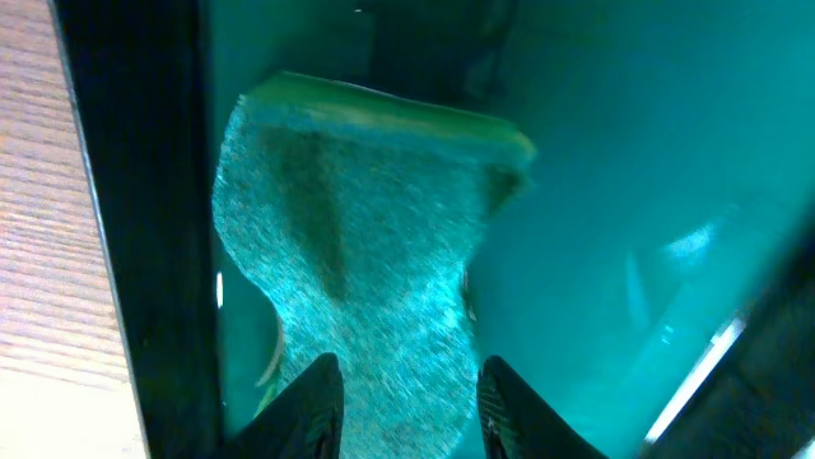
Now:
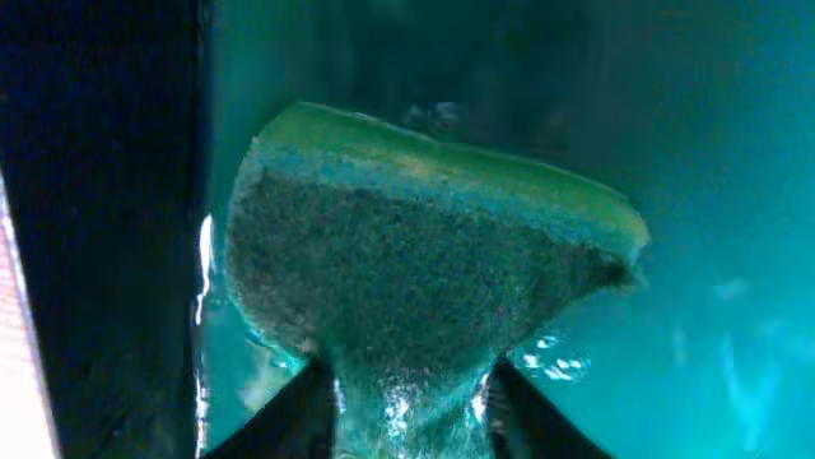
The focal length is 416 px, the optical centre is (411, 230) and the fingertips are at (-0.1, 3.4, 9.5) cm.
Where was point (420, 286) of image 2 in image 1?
[365, 204]
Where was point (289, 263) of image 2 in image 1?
[265, 195]
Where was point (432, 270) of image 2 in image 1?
[371, 192]
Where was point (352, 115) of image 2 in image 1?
[321, 79]
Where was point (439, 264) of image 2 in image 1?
[376, 187]
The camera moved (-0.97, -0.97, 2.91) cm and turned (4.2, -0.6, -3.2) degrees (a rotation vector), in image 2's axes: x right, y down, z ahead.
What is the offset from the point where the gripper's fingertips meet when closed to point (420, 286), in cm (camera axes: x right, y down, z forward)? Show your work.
Same point in image 1: (365, 204)
Lens distortion: small
With the camera's turn undone = (365, 204) rotated by (-4.2, 0.6, 3.2) degrees = (370, 232)
Parallax in y = 232 - 286 = -54 px
Pixels from centre = 232 - 230 = 2 px
Depth = (focal length · move down - pixels from centre · move ahead) / parallax = (416 · (-0.97) - 2 · 2.91) / (-54) = (-403.52 - 5.82) / (-54) = -409.34 / (-54) = 7.6 cm
Right of the camera = (x - centre x) · depth / focal length = (420 - 411) · 7.6 / 416 = 0.2 cm
Down from the camera = (y - centre y) · depth / focal length = (286 - 230) · 7.6 / 416 = 1.0 cm
From the fingertips = (right, down, depth) - fingertips = (0.2, 1.0, 7.6) - (-0.1, 3.4, 9.5) = (0.3, -2.4, -1.9) cm
Would closing now pinch that exact spot? no
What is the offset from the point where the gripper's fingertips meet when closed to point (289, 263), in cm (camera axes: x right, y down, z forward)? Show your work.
Same point in image 1: (265, 195)
Lens distortion: small
With the camera's turn undone = (265, 195) rotated by (-4.2, 0.6, 3.2) degrees = (272, 218)
Parallax in y = 218 - 263 = -45 px
Pixels from centre = 218 - 230 = -12 px
Depth = (focal length · move down - pixels from centre · move ahead) / parallax = (416 · (-0.97) - (-12) · 2.91) / (-45) = (-403.52 - (-34.92)) / (-45) = -368.6 / (-45) = 8.2 cm
Right of the camera = (x - centre x) · depth / focal length = (289 - 411) · 8.2 / 416 = -2.4 cm
Down from the camera = (y - centre y) · depth / focal length = (263 - 230) · 8.2 / 416 = 0.7 cm
From the fingertips = (right, down, depth) - fingertips = (-2.4, 0.7, 8.2) - (-0.1, 3.4, 9.5) = (-2.3, -2.7, -1.3) cm
Would closing now pinch that exact spot? no
